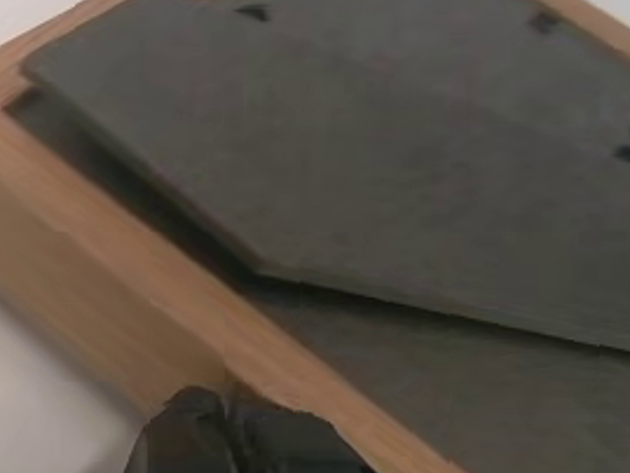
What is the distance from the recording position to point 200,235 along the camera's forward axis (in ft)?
0.36

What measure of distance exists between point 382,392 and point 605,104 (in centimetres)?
8.5

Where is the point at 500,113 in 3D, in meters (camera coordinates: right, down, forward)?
(0.028, -0.019, 0.156)

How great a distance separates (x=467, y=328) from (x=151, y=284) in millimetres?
40

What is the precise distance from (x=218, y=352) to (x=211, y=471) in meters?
0.03

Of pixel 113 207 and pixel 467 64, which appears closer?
pixel 113 207

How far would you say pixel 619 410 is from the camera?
0.396ft

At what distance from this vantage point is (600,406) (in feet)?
0.39

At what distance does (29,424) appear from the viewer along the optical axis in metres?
0.12

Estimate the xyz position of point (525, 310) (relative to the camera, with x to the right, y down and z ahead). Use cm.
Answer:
(2.5, 0.9, 12.0)

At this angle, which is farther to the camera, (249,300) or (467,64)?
(467,64)

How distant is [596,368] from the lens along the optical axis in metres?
0.12

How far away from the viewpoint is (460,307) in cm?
11.5

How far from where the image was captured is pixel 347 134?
4.98 inches

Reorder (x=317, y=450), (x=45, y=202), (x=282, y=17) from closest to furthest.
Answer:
(x=317, y=450) < (x=45, y=202) < (x=282, y=17)

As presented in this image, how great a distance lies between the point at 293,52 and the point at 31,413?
0.203ft

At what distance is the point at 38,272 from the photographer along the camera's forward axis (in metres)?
0.11

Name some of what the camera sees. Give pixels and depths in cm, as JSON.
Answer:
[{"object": "fold-out stand", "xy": [385, 172], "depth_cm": 12.4}]
